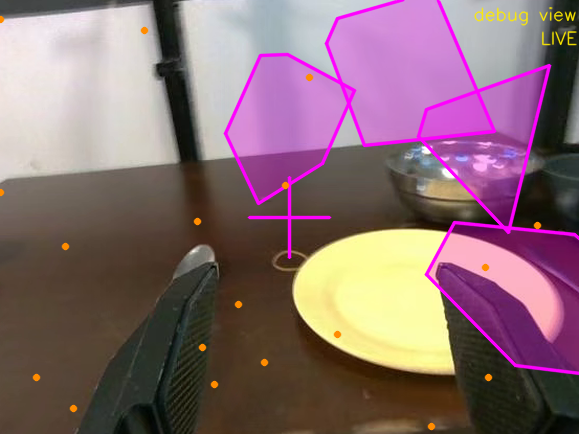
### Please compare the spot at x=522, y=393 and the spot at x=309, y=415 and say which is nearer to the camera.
For the spot at x=522, y=393 versus the spot at x=309, y=415, closer to the camera is the spot at x=522, y=393.

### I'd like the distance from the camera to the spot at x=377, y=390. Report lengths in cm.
Measured from the camera, the spot at x=377, y=390 is 27.6 cm away.

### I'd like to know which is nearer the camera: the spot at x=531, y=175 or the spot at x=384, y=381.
Of the two, the spot at x=531, y=175 and the spot at x=384, y=381, the one nearest the camera is the spot at x=384, y=381.

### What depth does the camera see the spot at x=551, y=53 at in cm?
The spot at x=551, y=53 lies at roughly 90.3 cm from the camera.

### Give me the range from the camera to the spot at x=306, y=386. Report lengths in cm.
The camera sees the spot at x=306, y=386 at a depth of 28.5 cm.

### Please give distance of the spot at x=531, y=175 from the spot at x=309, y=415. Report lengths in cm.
In the real scene, the spot at x=531, y=175 and the spot at x=309, y=415 are separated by 34.3 cm, point to point.

